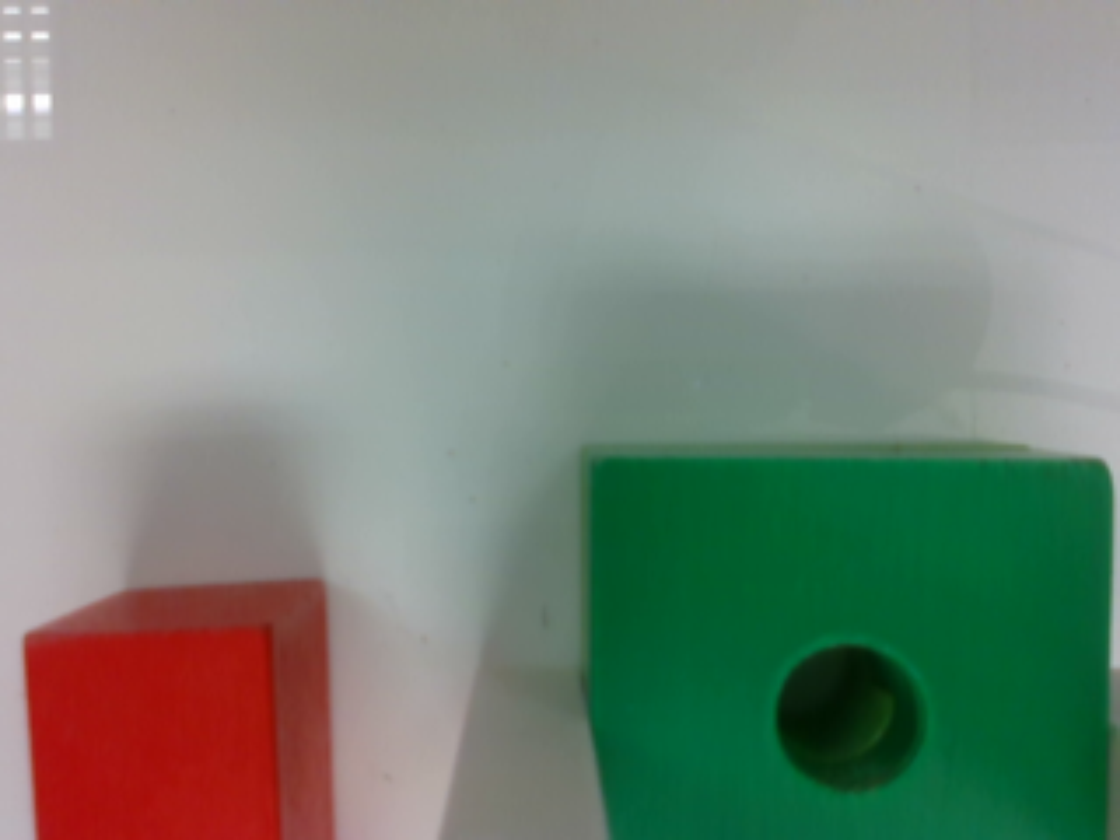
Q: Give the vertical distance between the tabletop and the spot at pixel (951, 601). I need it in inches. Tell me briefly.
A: Its height is 1.3 inches.
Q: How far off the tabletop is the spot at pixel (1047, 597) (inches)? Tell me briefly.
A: Its height is 1.3 inches.
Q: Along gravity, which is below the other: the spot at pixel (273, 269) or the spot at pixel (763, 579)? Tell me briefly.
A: It's the spot at pixel (273, 269).
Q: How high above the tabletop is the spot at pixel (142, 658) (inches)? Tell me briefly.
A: Its height is 1.2 inches.
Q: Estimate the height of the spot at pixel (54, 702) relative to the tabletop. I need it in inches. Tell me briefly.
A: Its height is 1.1 inches.
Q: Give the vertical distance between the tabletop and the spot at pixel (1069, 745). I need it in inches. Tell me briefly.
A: Its height is 1.3 inches.
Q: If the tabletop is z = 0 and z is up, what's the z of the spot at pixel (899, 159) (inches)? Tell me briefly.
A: Its height is 0.0 inches.
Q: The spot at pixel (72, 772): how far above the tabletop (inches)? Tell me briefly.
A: It's 1.2 inches up.
